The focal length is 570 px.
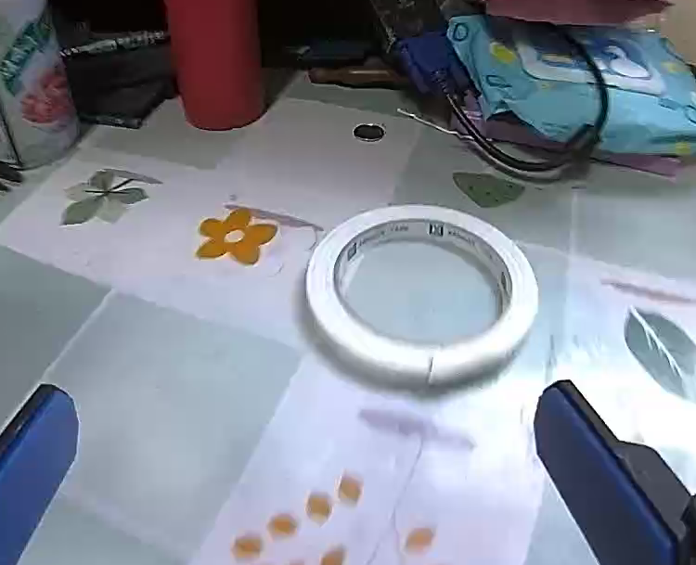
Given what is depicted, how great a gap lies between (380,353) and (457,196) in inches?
4.83

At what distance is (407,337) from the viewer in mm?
239

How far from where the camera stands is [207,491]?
19.0 cm

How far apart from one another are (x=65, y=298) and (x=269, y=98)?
208 millimetres

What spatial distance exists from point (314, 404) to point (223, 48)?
0.723 feet

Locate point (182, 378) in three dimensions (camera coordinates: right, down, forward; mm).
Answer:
(-67, 40, 224)

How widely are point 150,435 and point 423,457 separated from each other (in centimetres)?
10.2

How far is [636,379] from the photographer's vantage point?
0.725 ft

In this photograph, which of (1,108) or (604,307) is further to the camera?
(1,108)

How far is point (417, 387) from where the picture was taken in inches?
8.74

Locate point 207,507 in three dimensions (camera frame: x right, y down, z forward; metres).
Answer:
(-0.048, 0.080, 0.185)

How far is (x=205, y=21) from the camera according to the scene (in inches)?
11.88

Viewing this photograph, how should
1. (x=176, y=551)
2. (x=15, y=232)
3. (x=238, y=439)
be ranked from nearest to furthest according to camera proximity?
(x=176, y=551) → (x=238, y=439) → (x=15, y=232)

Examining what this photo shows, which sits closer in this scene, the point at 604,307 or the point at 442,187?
the point at 604,307

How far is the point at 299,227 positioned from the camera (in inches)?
11.40

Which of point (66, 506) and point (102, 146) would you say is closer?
point (66, 506)

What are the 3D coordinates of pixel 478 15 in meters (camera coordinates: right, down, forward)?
(0.086, -0.169, 0.332)

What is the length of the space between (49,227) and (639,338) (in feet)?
1.014

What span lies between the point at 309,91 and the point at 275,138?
0.065 m

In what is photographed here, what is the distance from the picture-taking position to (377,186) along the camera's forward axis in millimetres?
314

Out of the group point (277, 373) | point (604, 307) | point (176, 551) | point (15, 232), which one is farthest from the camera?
point (15, 232)

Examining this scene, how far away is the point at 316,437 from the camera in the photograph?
0.677 feet

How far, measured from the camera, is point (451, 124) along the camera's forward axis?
361 mm
